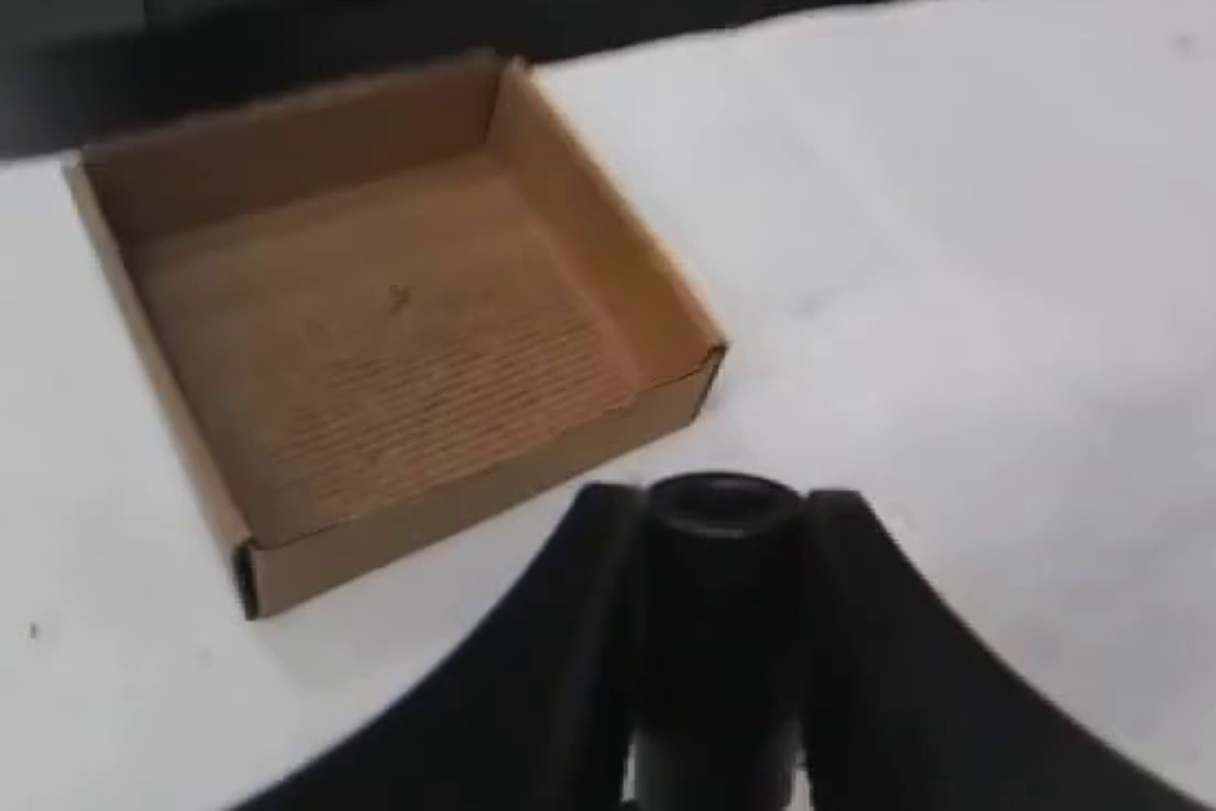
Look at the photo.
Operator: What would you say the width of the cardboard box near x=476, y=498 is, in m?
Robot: About 0.162 meters.
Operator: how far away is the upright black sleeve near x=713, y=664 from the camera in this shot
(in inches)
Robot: About 4.2 inches.
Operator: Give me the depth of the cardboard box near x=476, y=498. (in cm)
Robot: About 32.8 centimeters.
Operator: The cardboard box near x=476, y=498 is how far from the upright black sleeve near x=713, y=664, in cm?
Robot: About 23.4 centimeters.
